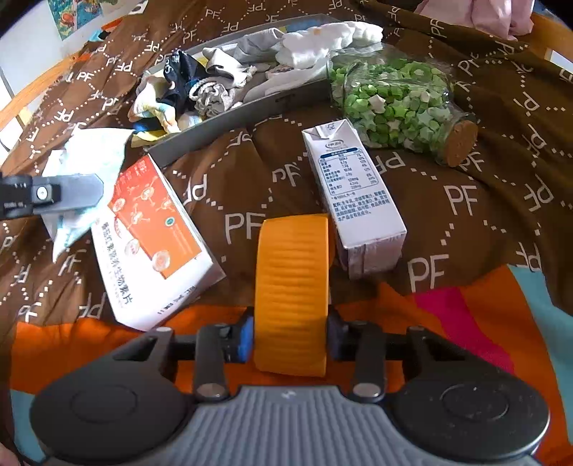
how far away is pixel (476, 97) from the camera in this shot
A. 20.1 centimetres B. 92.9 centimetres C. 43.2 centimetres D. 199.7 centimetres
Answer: A
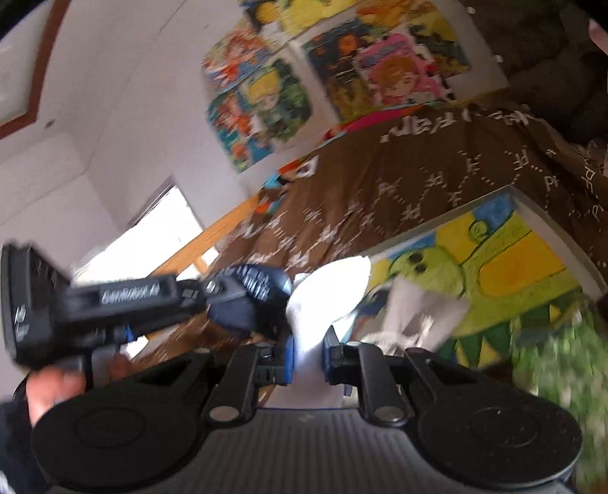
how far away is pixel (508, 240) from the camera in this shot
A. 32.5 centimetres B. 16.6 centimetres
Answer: A
